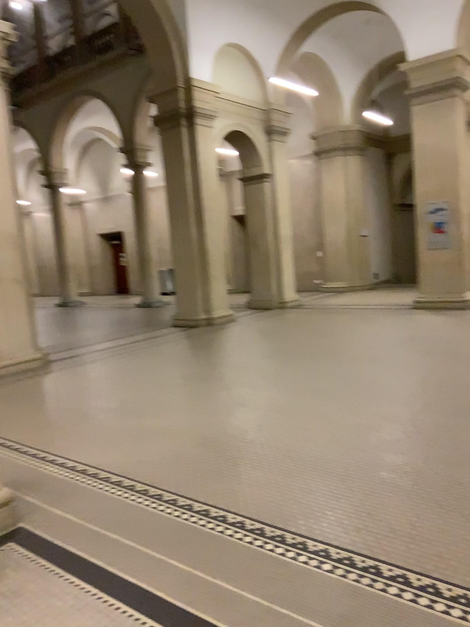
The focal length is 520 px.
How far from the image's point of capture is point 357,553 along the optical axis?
2383mm

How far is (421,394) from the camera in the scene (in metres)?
4.64

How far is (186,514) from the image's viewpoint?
2.88 meters

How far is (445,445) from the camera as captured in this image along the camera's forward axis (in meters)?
3.52

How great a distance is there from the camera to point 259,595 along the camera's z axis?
2166 mm

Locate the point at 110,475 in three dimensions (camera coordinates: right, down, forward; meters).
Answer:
(-0.83, 1.13, 3.48)

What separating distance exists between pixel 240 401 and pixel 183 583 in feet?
8.69

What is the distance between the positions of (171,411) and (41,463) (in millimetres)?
1264

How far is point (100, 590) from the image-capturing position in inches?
89.5

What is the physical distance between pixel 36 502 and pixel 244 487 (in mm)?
1277

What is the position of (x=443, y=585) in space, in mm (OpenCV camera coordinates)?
(855, 1139, 2127)

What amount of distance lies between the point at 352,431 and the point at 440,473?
874mm

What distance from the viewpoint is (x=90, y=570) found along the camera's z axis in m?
2.42

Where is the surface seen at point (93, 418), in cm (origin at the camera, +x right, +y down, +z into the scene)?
(-126, 101, 467)

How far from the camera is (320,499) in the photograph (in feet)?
9.57

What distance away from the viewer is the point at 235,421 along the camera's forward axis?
14.4ft
